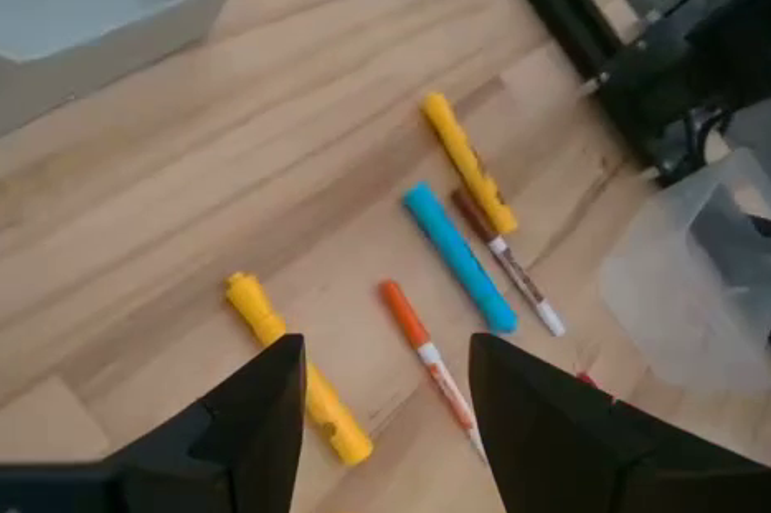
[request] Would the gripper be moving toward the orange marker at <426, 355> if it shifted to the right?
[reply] yes
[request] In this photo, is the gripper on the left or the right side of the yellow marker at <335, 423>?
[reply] right
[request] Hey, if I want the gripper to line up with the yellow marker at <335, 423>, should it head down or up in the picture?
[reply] down
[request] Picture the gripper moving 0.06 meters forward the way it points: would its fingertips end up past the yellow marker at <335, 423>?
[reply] no
